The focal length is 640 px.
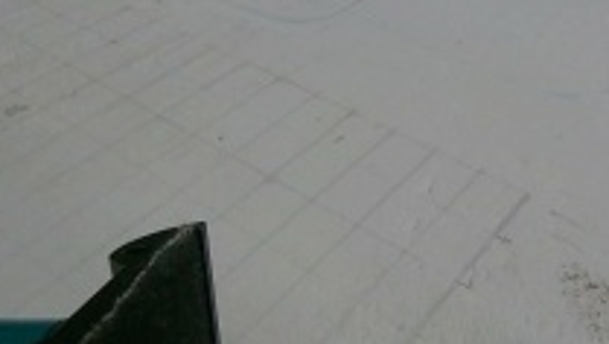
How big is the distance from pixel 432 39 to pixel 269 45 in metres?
0.074

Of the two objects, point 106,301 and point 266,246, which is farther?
point 266,246

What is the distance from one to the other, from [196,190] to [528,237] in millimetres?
114

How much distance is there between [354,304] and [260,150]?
0.079 m

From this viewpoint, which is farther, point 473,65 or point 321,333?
point 473,65

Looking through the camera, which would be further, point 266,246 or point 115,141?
point 115,141

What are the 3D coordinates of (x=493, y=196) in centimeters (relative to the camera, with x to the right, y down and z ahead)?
(6.6, 0.8, 21.5)

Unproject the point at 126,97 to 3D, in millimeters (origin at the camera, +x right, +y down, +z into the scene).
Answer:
(-69, -29, 272)

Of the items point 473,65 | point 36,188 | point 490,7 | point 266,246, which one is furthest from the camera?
point 490,7

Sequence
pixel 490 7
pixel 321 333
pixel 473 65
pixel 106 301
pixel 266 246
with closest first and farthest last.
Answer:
pixel 106 301
pixel 321 333
pixel 266 246
pixel 473 65
pixel 490 7

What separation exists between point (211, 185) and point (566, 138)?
0.134 m

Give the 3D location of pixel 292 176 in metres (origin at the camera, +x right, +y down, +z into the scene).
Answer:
(-0.003, 0.002, 0.230)

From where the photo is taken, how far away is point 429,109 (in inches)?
10.02

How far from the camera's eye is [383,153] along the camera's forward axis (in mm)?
236

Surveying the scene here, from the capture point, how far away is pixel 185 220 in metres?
0.218

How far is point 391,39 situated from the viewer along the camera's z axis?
0.967ft

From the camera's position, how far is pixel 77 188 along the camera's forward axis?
23.3 centimetres

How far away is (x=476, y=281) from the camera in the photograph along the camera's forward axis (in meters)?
0.188

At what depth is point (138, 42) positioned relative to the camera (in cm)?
30.3

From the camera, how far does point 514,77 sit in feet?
0.877

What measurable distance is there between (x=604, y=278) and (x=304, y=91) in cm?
14.0

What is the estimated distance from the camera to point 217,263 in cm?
20.2

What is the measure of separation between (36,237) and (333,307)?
0.327ft
